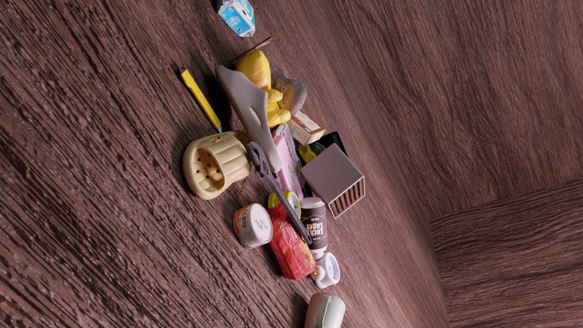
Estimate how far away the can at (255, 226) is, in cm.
84.9
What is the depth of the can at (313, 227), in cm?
105.4
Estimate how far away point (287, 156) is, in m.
1.062
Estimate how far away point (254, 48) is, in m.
1.019
